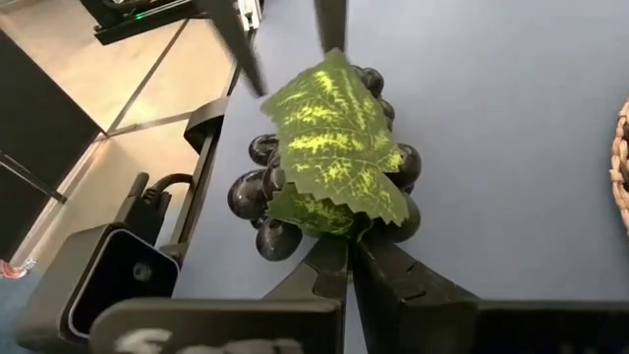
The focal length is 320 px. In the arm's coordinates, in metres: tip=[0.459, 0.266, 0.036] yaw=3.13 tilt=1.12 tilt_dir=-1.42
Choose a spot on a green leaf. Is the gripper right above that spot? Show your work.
Green leaf: pixel (338, 138)
Spot straight below the gripper: (346, 232)
Offset right in the image ≈ 0.008 m (measured in the arm's xy plane; from this camera angle, the point appears left of the landing spot)
Offset up in the image ≈ 0.004 m
Image right, in the arm's axes = (cos(yaw), sin(yaw)) = (cos(3.13), sin(3.13)) = (-1.000, 0.012)
Image up, in the arm's axes = (-sin(yaw), cos(yaw)) = (-0.012, -1.000)
Move = offset right * image right + offset up * image up = 0.008 * (-1.000, 0.012) + 0.004 * (-0.012, -1.000) = (-0.008, -0.004) m
New position = tip + move = (0.459, 0.266) + (-0.008, -0.004) = (0.451, 0.262) m
Distance to move = sqrt((-0.008)^2 + (-0.004)^2) = 0.009 m
Lined up (within 0.02 m)? 0.009 < 0.02, so yes
